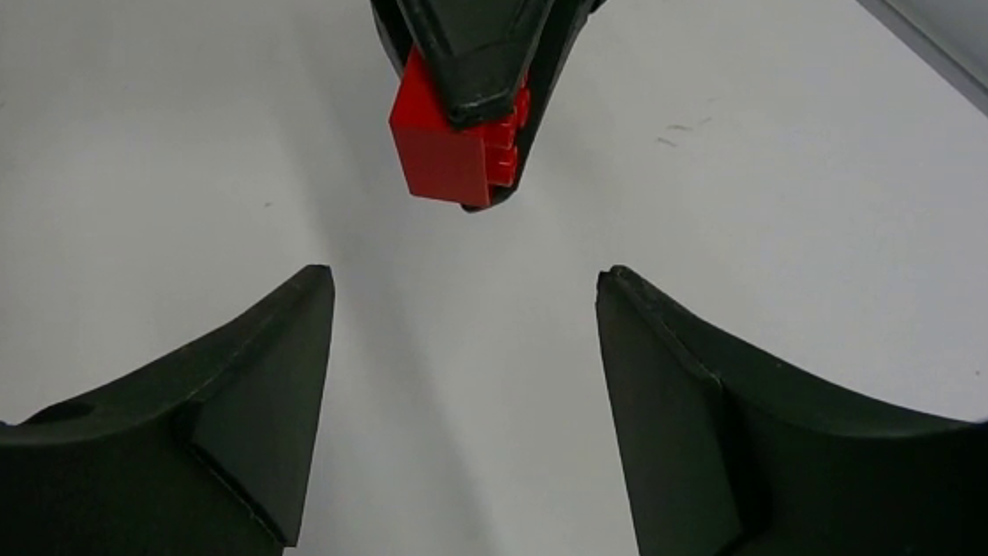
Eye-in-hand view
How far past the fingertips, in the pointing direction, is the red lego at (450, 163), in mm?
18 mm

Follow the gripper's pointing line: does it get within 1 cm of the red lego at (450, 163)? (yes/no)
no

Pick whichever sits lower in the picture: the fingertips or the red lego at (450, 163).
the fingertips

